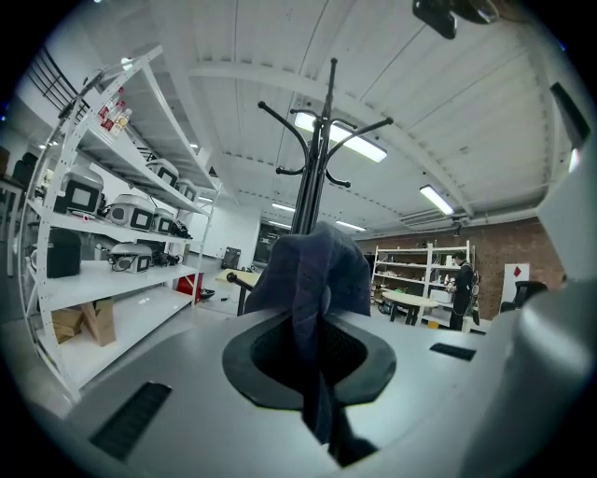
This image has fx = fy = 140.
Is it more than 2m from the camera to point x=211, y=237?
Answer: Yes
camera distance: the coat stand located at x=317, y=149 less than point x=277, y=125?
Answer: Yes
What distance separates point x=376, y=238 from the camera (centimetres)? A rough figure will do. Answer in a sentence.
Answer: Point x=376, y=238 lies at roughly 468cm from the camera.
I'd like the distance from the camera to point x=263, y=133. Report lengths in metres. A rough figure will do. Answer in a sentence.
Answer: Looking through the camera, point x=263, y=133 is about 1.85m away.
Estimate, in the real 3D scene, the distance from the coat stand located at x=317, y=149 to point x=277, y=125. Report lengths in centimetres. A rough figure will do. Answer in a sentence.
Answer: The distance of the coat stand located at x=317, y=149 from point x=277, y=125 is about 199cm.
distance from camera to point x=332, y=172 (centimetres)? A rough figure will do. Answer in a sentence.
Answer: The distance between the lens and point x=332, y=172 is 255cm.
